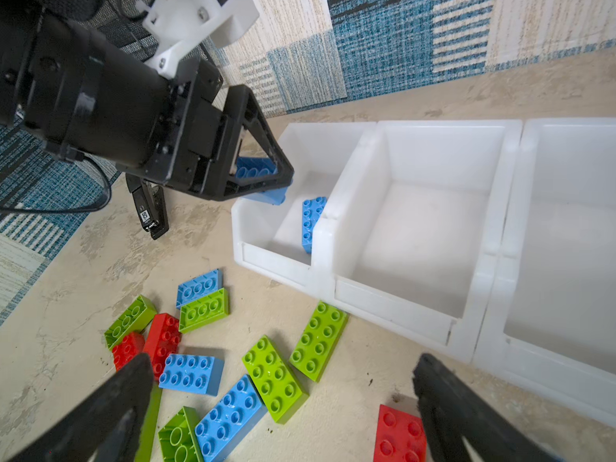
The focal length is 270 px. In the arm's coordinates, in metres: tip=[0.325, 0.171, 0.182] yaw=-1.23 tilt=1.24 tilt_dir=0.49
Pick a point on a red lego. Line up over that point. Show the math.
Red lego: at (400, 436)
Spot straight below the gripper: (366, 433)
Error right in the image ≈ 0.026 m
Error up in the image ≈ -0.005 m
Image right, in the arm's axes = (cos(yaw), sin(yaw)) = (cos(-1.23), sin(-1.23)) = (0.334, -0.942)
Image up, in the arm's axes = (-sin(yaw), cos(yaw)) = (0.942, 0.334)
Move = error right · image right + error up · image up = 0.026 · (0.334, -0.942) + (-0.005) · (0.942, 0.334) = (0.004, -0.026) m
Goal = tip + move = (0.325, 0.171) + (0.004, -0.026) = (0.329, 0.145) m
Distance to move = √(0.004² + (-0.026)²) = 0.026 m
Lined up to begin with (within 0.02 m)? 0.026 ≥ 0.02, so no
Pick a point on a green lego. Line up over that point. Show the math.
Green lego: at (284, 395)
Spot straight below the gripper: (366, 433)
Error right in the image ≈ -0.059 m
Error up in the image ≈ 0.025 m
Image right, in the arm's axes = (cos(yaw), sin(yaw)) = (cos(-1.23), sin(-1.23)) = (0.334, -0.942)
Image up, in the arm's axes = (-sin(yaw), cos(yaw)) = (0.942, 0.334)
Move = error right · image right + error up · image up = -0.059 · (0.334, -0.942) + 0.025 · (0.942, 0.334) = (0.004, 0.064) m
Goal = tip + move = (0.325, 0.171) + (0.004, 0.064) = (0.329, 0.235) m
Distance to move = √(0.004² + 0.064²) = 0.064 m
Lined up to begin with (within 0.02 m)? 0.064 ≥ 0.02, so no
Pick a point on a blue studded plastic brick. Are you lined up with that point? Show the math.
Blue studded plastic brick: at (221, 429)
Spot straight below the gripper: (366, 433)
Error right in the image ≈ -0.121 m
Error up in the image ≈ 0.007 m
Image right, in the arm's axes = (cos(yaw), sin(yaw)) = (cos(-1.23), sin(-1.23)) = (0.334, -0.942)
Image up, in the arm's axes = (-sin(yaw), cos(yaw)) = (0.942, 0.334)
Move = error right · image right + error up · image up = -0.121 · (0.334, -0.942) + 0.007 · (0.942, 0.334) = (-0.034, 0.116) m
Goal = tip + move = (0.325, 0.171) + (-0.034, 0.116) = (0.291, 0.287) m
Distance to move = √((-0.034)² + 0.116²) = 0.121 m
Lined up (within 0.02 m)? 0.121 ≥ 0.02, so no
